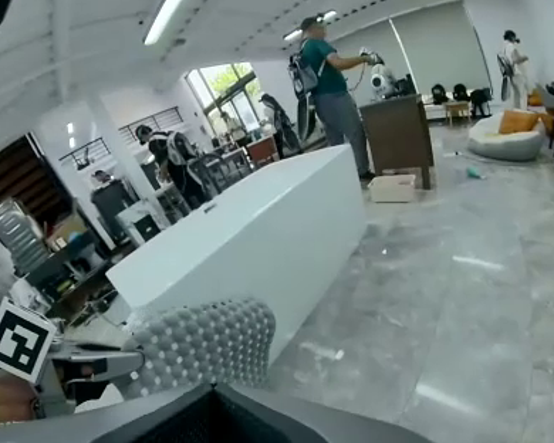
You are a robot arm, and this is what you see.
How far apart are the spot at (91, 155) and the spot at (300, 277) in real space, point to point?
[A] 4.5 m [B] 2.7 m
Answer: A
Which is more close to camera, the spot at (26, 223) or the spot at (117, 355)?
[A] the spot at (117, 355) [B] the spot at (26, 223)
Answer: A
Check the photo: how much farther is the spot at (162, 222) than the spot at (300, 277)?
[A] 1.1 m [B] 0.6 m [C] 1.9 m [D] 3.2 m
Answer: C
